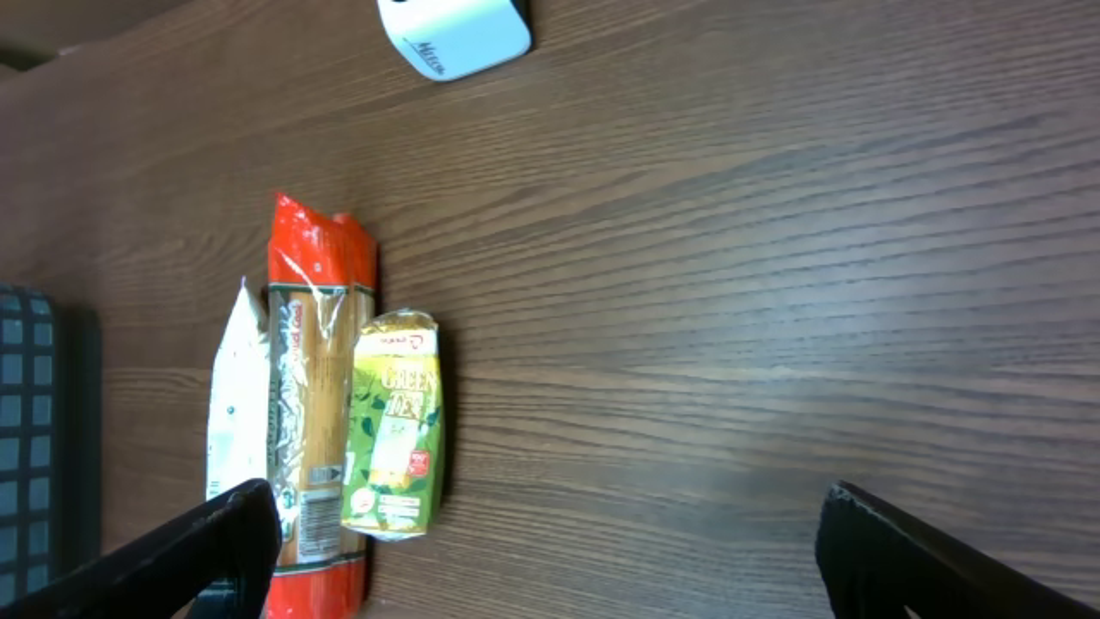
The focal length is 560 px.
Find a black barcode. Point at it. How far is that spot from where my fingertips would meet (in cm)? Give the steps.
Where the fingertips would meet: at (543, 511), depth ≈ 9.5 cm
Black barcode: at (318, 525), depth ≈ 35.4 cm
Forward = object depth − fingertip depth = 35.4 − 9.5 = 25.9 cm
Right of the fingertips ≈ -14.4 cm
Down from the fingertips ≈ 10.4 cm
Distance = √(forward² + right² + down²) = √(25.9² + (-14.4)² + 10.4²) = 31.4 cm
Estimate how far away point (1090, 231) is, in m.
0.25
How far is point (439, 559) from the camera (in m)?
0.37
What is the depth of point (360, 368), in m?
0.37
